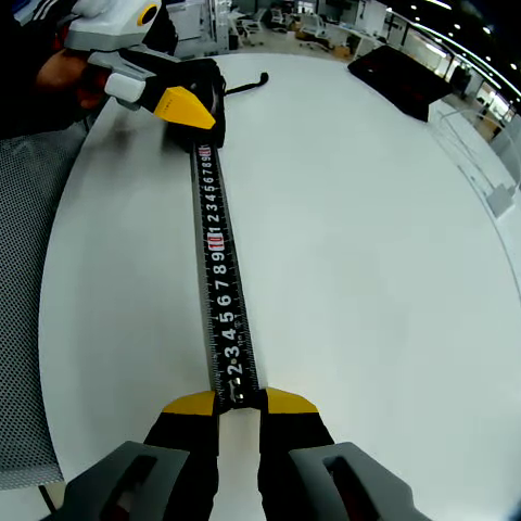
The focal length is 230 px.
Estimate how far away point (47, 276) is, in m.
0.150
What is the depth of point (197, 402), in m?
0.088
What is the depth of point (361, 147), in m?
0.194
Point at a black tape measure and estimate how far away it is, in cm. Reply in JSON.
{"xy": [236, 385], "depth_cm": 10.7}
